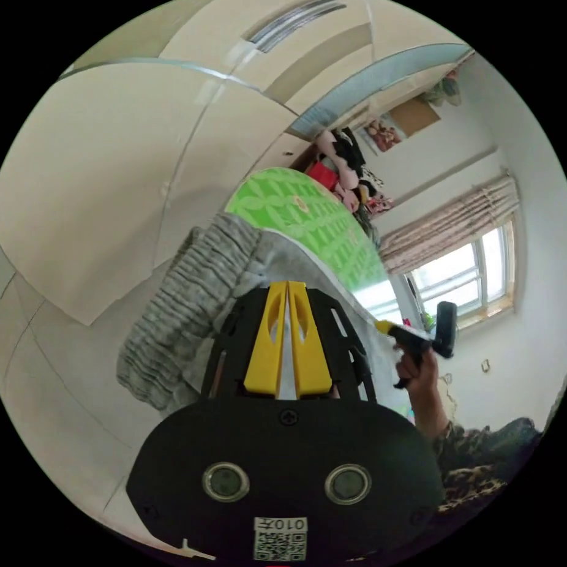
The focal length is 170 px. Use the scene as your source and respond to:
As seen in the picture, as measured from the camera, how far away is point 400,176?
1.83m

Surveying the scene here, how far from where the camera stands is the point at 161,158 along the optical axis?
0.33 m

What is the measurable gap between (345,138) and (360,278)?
1.19 m

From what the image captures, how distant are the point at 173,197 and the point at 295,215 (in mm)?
514

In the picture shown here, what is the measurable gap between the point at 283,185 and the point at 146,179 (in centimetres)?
41.0

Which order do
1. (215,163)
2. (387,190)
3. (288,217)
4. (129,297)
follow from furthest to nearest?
(387,190) > (129,297) > (215,163) > (288,217)

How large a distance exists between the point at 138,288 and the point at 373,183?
8.518 feet

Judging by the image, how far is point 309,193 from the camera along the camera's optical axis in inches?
22.80

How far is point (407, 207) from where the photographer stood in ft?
6.44

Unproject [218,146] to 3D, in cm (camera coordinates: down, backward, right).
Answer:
(-49.9, -48.0, -23.5)

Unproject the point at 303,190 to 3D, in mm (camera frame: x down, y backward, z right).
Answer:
(-324, -550, 70)

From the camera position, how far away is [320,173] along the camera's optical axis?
1212mm

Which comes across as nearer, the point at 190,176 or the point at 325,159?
the point at 190,176

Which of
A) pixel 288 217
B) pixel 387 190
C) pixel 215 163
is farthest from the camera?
pixel 387 190

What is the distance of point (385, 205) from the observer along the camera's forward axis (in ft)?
7.03

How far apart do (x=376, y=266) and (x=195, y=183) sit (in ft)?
3.32

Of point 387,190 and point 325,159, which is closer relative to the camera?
point 325,159

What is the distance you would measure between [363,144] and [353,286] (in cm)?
255.8

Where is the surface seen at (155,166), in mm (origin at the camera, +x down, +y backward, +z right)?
(-333, -332, -359)

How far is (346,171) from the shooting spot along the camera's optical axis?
1.12 m

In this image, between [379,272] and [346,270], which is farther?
[379,272]

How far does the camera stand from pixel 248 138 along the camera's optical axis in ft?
1.83

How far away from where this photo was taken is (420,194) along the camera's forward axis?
69.66 inches
